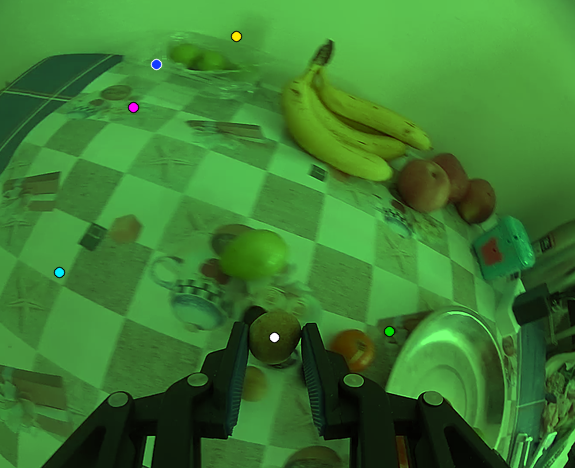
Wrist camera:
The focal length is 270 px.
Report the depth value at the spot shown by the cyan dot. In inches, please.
6.4 inches or so.
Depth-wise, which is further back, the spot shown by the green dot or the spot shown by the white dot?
That's the spot shown by the green dot.
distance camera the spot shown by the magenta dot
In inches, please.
It's roughly 10.7 inches from the lens.
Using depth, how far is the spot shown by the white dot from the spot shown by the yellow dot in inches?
My estimate is 16.5 inches.
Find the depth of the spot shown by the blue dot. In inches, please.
Looks like 10.4 inches.
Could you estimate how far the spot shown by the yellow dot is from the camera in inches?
Roughly 12.8 inches from the viewpoint.
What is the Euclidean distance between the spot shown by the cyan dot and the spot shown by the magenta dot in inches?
About 8.9 inches, straight-line.
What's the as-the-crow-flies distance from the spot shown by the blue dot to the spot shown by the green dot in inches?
Estimated: 16.5 inches.
